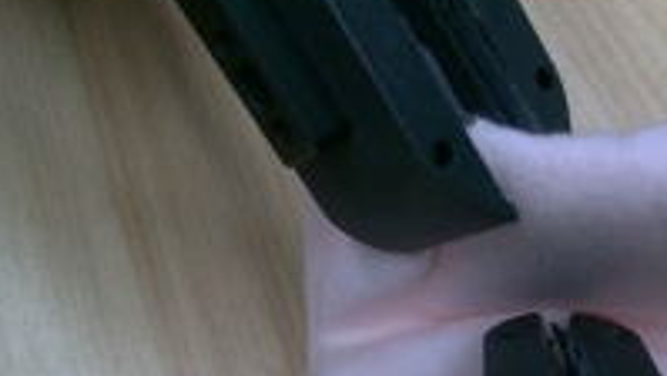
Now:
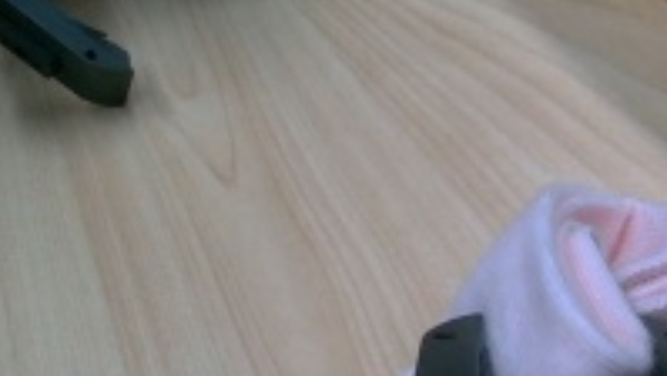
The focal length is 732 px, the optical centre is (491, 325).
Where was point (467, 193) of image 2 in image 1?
[589, 70]
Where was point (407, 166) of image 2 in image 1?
hidden
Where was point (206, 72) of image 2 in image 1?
out of view
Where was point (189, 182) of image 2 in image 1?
out of view
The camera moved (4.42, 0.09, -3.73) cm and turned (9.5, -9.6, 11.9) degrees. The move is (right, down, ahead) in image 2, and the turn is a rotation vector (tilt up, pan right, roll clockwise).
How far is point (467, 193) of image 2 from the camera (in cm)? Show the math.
Same point in image 1: (589, 70)
Lens distortion: small
With the camera's turn undone = (589, 70) rotated by (-9.5, 9.6, -11.9) degrees = (667, 167)
Shift in x = 667 − 467 = 200 px
Pixels from centre = 667 − 491 = 176 px
Depth = (focal length × move right − pixels from centre × move ahead) ÷ shift = (732 × 4.42 − 176 × (-3.73)) ÷ 200 = (3235.44 − (-656.48)) ÷ 200 = 3891.92 ÷ 200 = 19.5 cm
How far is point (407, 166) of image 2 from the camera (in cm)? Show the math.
Same point in image 1: hidden, so can't triangulate
Depth ≈ 20.3 cm
